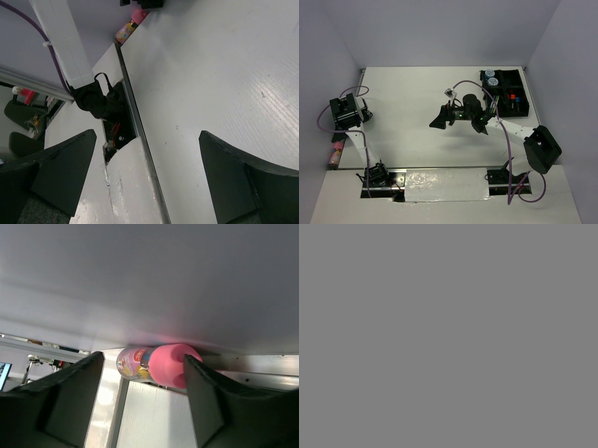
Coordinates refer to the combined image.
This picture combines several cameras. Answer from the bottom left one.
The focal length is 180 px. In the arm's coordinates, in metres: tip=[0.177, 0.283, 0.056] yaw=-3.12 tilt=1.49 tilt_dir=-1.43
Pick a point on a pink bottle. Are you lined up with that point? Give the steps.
Pink bottle: at (154, 366)
Spot straight below the gripper: (167, 365)
Offset right in the image: about -0.019 m
Offset up in the image: about 0.004 m
Image right, in the arm's axes = (cos(yaw), sin(yaw)) = (cos(-3.12), sin(-3.12)) = (-1.000, -0.022)
Image up, in the arm's axes = (-sin(yaw), cos(yaw)) = (0.022, -1.000)
Move = offset right * image right + offset up * image up = -0.019 * (-1.000, -0.022) + 0.004 * (0.022, -1.000) = (0.019, -0.004) m
Goal = tip + move = (0.177, 0.283) + (0.019, -0.004) = (0.196, 0.279) m
Length of the move = sqrt(0.019^2 + (-0.004)^2) = 0.019 m
Lined up (within 0.02 m)? 0.019 < 0.02, so yes
